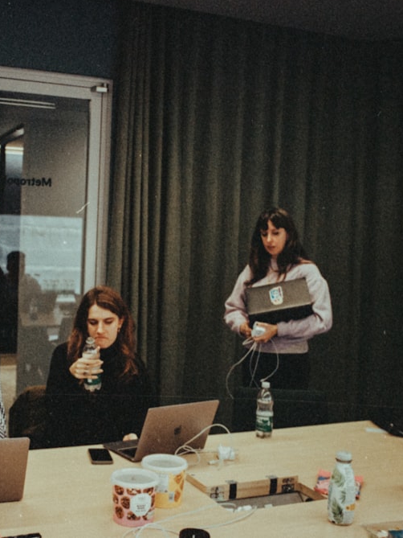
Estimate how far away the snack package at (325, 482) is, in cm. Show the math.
Edge pixels: (315, 482), (362, 488)
Actual size: about 14.1 cm
Size in pixels = sqrt((362 - 315)^2 + (488 - 482)^2) = 47 px
Focal length: about 660 px
Depth = focal length * actual size / size in pixels = 660 * 14.1 / 47 = 198.0 cm
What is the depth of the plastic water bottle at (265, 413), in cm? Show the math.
Edge pixels: (265, 380), (264, 438)
Actual size: about 21.4 cm
Size in pixels = sqrt((265 - 264)^2 + (438 - 380)^2) = 58 px
Depth = focal length * actual size / size in pixels = 660 * 21.4 / 58 = 243.5 cm
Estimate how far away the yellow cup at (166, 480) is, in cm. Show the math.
Edge pixels: (164, 453), (164, 508)
Actual size: about 14.6 cm
Size in pixels = 508 - 453 = 55 px
Depth = focal length * actual size / size in pixels = 660 * 14.6 / 55 = 175.2 cm
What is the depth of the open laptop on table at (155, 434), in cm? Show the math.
Edge pixels: (104, 445), (213, 424)
Actual size: about 35.0 cm
Size in pixels = sqrt((213 - 104)^2 + (445 - 424)^2) = 111 px
Depth = focal length * actual size / size in pixels = 660 * 35.0 / 111 = 208.1 cm
